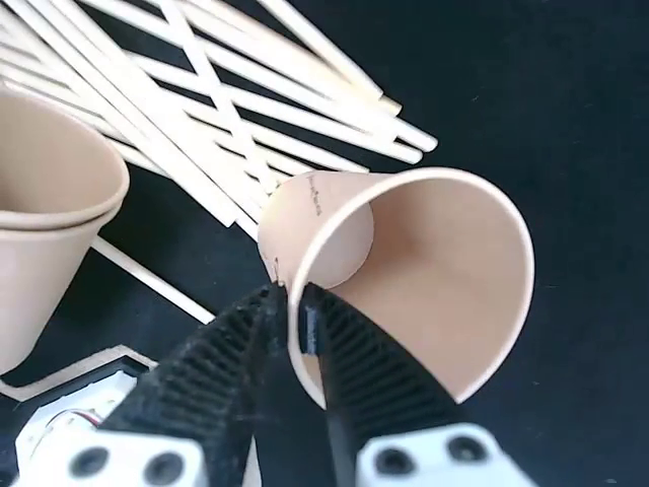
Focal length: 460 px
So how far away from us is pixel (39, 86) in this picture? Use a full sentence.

From where the picture was taken, pixel (39, 86) is about 0.185 metres away.

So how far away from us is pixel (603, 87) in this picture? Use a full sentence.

From where the picture was taken, pixel (603, 87) is about 0.204 metres away.

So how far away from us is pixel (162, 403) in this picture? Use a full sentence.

From where the picture was taken, pixel (162, 403) is about 0.091 metres away.

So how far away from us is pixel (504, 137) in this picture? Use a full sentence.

From where the picture was taken, pixel (504, 137) is about 0.207 metres away.

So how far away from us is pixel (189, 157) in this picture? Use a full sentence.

From where the picture was taken, pixel (189, 157) is about 0.196 metres away.

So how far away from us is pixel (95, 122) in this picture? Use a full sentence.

From where the picture was taken, pixel (95, 122) is about 0.190 metres away.

